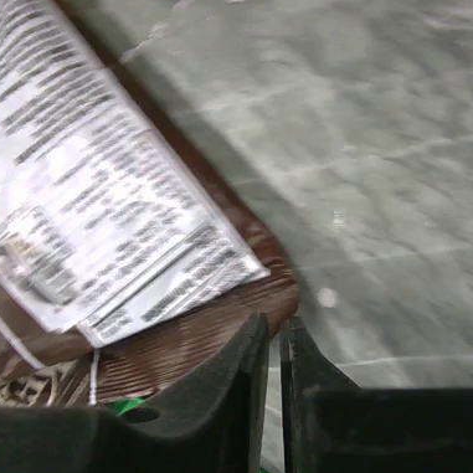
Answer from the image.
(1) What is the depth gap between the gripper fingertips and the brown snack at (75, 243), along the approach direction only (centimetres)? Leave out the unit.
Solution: 2.6
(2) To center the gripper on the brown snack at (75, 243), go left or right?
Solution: left
